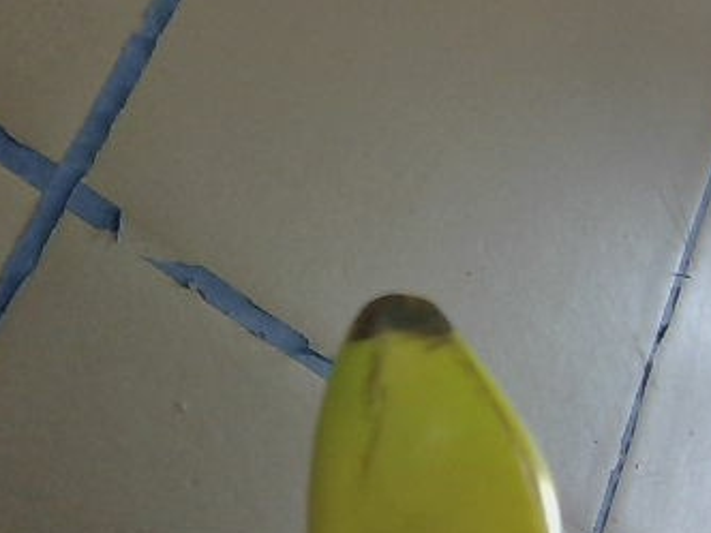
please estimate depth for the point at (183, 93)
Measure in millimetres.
about 340 mm
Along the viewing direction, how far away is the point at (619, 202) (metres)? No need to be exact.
about 0.56 m
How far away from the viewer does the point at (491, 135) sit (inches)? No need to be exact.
about 18 in
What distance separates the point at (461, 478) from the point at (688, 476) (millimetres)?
about 566 mm
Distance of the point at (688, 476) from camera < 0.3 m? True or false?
false
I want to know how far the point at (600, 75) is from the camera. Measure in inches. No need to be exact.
about 21 in
